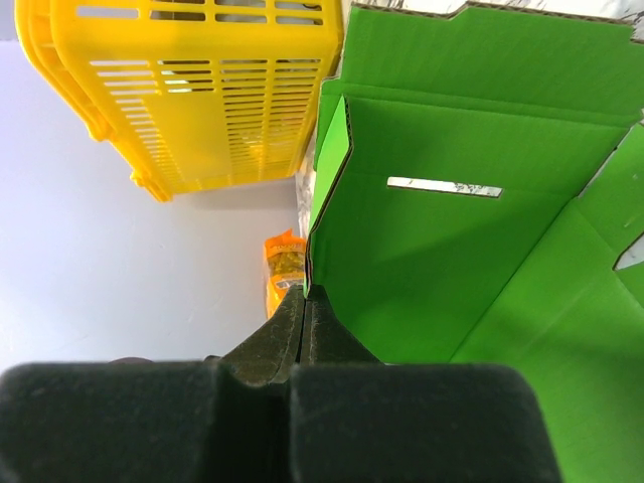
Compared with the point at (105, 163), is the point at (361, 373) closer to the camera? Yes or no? Yes
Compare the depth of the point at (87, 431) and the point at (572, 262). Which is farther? The point at (572, 262)
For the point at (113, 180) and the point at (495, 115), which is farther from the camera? The point at (113, 180)
